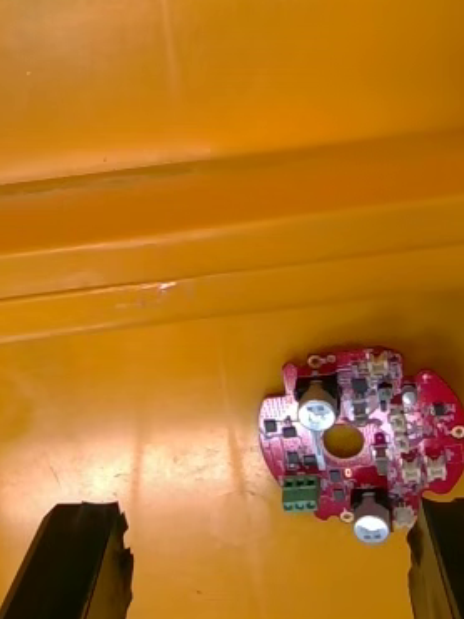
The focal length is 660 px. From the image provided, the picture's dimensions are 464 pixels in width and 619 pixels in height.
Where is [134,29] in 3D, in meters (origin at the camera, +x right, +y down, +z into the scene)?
(-0.036, -0.101, 0.228)

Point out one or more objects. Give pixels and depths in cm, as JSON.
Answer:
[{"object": "round red circuit board", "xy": [363, 436], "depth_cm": 29.2}]

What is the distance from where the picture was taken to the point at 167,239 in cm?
19.6

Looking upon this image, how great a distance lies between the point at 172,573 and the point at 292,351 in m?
0.14

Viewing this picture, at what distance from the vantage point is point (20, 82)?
0.24 m

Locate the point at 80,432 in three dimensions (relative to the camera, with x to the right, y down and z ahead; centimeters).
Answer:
(-6.7, 5.4, 30.7)

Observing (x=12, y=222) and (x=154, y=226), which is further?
(x=12, y=222)

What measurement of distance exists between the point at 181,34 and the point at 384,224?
0.344ft

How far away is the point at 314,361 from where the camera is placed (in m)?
0.28

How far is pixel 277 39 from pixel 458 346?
150mm

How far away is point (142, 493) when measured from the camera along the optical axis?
32.1 cm

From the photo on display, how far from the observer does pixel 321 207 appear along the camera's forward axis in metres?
0.20

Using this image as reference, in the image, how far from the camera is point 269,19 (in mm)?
225

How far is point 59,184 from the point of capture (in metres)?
0.25

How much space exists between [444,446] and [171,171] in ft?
0.54

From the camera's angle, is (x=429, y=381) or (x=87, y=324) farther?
(x=429, y=381)

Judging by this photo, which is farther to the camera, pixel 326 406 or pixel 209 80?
pixel 326 406

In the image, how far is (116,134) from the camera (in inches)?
9.68
